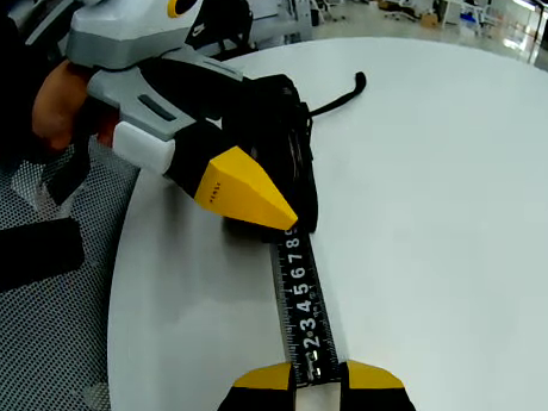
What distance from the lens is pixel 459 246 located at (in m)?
0.129

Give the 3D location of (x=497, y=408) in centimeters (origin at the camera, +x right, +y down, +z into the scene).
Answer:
(11.9, 11.1, 6.1)

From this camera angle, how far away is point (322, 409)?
96 millimetres

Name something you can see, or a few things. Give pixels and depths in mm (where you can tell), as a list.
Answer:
- case (285,161): 146 mm
- grey mesh chair seat (19,327)

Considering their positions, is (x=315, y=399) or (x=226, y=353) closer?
(x=315, y=399)

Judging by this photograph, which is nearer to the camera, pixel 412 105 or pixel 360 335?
pixel 360 335

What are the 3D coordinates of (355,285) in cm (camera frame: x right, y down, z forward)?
(4.7, 4.6, 13.6)

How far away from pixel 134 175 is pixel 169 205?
11.3 centimetres

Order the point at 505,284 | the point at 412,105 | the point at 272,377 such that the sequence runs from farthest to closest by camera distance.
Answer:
1. the point at 412,105
2. the point at 505,284
3. the point at 272,377

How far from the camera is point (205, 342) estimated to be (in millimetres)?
134

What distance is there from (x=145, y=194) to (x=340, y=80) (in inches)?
10.75

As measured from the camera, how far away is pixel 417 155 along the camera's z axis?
18.6cm

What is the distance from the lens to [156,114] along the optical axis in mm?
114

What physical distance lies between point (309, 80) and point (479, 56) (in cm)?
40.2

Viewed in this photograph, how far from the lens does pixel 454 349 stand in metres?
0.094

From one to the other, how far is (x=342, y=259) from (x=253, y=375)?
9.1cm

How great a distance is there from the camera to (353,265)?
0.144 metres

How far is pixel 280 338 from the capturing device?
0.127 metres
